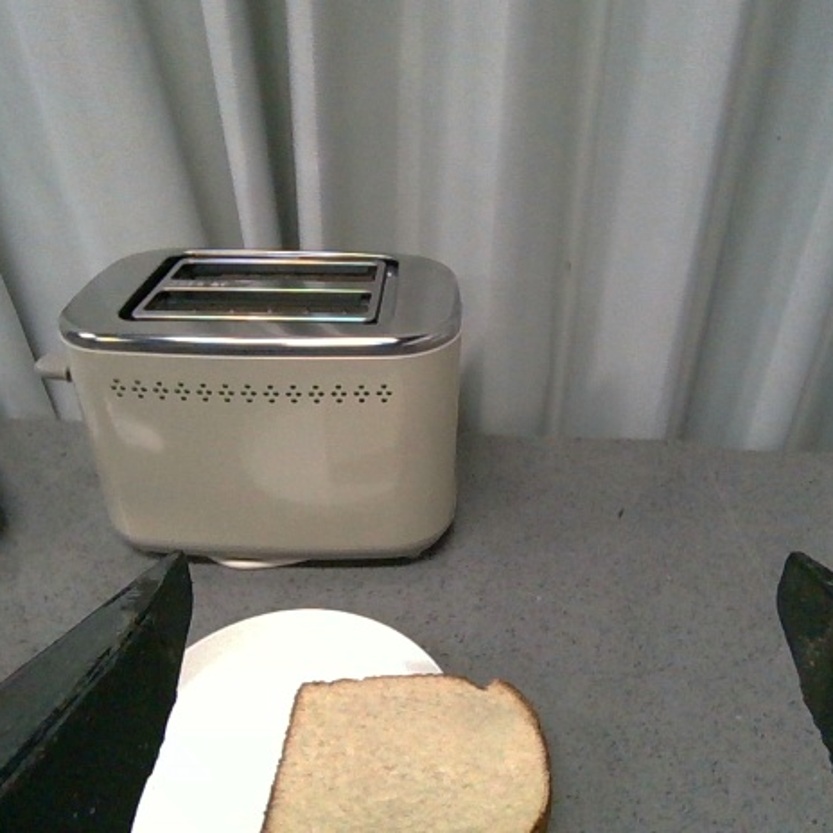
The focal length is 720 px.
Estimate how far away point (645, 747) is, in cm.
38.8
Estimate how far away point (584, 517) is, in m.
0.558
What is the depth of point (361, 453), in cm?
45.1
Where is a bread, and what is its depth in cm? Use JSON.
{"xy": [420, 753], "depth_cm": 35.7}
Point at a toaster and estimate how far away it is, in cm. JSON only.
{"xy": [270, 394], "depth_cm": 42.7}
